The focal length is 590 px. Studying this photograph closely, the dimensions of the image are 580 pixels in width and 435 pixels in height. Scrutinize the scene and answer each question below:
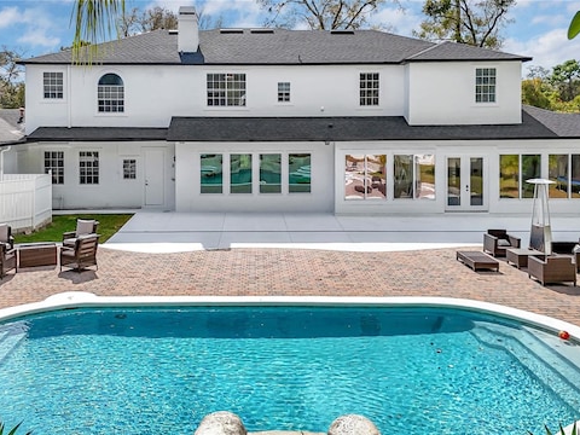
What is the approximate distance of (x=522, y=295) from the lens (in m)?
13.1

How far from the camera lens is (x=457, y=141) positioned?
84.6ft

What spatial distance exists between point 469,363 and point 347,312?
3051mm

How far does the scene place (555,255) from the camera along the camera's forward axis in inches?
591

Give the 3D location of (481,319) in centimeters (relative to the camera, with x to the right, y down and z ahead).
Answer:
(375, 200, 1180)

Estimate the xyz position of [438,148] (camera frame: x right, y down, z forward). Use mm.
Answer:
(6367, -2994, 25845)

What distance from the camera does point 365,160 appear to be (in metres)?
25.8

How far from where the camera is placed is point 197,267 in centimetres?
1564

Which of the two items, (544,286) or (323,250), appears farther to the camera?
(323,250)

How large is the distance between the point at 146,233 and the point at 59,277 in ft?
21.1

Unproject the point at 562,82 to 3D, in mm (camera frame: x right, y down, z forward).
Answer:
(31948, -15818, 70984)

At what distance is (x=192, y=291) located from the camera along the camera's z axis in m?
13.2

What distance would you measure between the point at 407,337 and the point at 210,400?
169 inches

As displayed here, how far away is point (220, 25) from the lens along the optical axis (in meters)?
51.7

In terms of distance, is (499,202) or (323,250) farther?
(499,202)

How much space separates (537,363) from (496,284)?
4559 mm

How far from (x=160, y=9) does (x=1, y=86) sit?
704 inches

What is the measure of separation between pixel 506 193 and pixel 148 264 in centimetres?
1676

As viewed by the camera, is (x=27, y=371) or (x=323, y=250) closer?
(x=27, y=371)

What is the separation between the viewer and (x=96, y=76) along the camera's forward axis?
27.2 m

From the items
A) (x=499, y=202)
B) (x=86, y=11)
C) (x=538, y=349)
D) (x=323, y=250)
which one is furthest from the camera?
(x=499, y=202)

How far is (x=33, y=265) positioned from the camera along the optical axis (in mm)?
15481

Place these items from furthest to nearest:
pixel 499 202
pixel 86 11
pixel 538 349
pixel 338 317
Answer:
pixel 499 202, pixel 338 317, pixel 538 349, pixel 86 11
